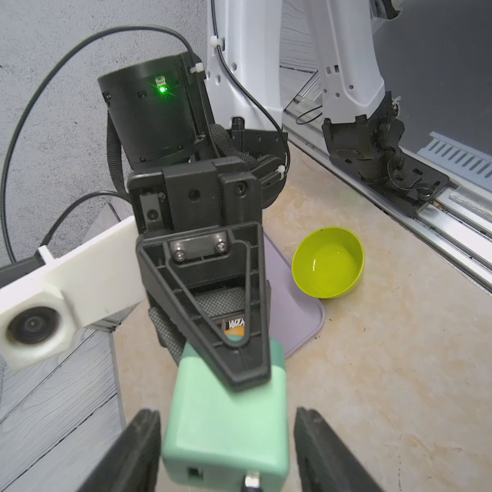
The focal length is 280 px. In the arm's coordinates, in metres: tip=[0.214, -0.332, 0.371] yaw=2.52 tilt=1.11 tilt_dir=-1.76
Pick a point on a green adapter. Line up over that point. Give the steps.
Green adapter: at (224, 438)
Where the gripper would land: (219, 417)
Gap right in the image ≈ 0.007 m
Gap up in the image ≈ -0.006 m
Image right, in the arm's axes = (cos(yaw), sin(yaw)) = (cos(2.52), sin(2.52)) = (-0.813, 0.582)
Image up, in the arm's axes = (-sin(yaw), cos(yaw)) = (-0.582, -0.813)
Move = gap right × image right + gap up × image up = 0.007 × (-0.813, 0.582) + (-0.006) × (-0.582, -0.813) = (-0.002, 0.009) m
Target = tip + move = (0.214, -0.332) + (-0.002, 0.009) = (0.212, -0.323) m
Length of the move = √((-0.002)² + 0.009²) = 0.009 m
Lined up before moving (within 0.02 m)? 0.009 < 0.02, so yes
